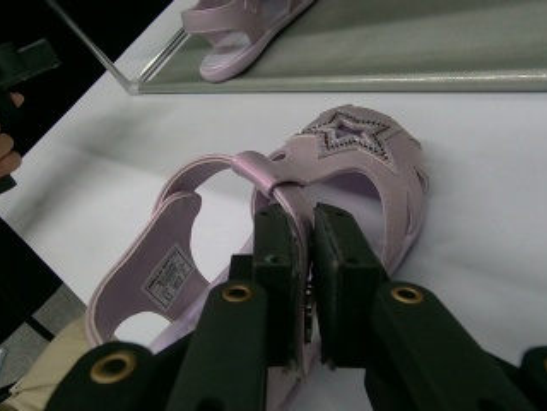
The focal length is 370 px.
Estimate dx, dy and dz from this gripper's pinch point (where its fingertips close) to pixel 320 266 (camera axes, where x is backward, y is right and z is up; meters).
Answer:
(0.031, 0.005, -0.007)

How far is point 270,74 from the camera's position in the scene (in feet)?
1.041

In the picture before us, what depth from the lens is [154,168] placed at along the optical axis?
0.328 metres

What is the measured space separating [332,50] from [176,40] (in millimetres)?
295

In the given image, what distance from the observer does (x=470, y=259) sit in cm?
15.0

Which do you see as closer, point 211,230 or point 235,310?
point 235,310

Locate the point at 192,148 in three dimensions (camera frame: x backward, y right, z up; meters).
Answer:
(-0.315, -0.069, 0.049)

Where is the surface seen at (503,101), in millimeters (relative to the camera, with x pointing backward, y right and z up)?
(-187, 114, 52)

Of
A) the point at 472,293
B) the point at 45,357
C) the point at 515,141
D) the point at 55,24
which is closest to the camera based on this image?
the point at 472,293

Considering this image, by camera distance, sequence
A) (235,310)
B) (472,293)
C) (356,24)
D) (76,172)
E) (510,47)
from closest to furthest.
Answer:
(235,310) → (472,293) → (510,47) → (356,24) → (76,172)

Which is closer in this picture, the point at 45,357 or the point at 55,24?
the point at 45,357

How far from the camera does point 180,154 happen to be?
0.318 meters

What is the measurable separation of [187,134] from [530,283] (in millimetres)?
278

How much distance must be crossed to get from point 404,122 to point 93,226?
0.872 ft

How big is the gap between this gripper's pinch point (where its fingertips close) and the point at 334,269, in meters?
0.040

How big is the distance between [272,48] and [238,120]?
3.66 inches

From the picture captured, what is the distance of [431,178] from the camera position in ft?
0.595

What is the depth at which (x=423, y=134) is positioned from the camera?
20.0 cm

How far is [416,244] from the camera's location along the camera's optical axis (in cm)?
16.6

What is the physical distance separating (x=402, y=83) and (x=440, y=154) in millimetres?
60

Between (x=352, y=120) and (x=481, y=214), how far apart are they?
6.7 cm

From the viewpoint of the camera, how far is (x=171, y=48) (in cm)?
49.4

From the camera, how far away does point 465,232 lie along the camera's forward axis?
15.8cm

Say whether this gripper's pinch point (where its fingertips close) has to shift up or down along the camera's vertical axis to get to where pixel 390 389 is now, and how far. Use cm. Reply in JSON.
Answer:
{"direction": "down", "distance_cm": 2.4}

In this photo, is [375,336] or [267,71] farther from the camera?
[267,71]

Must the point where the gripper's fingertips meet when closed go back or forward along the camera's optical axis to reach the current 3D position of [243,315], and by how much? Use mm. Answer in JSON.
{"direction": "back", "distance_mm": 53}

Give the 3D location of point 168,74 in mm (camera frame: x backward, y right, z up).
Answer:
(-441, -126, 157)
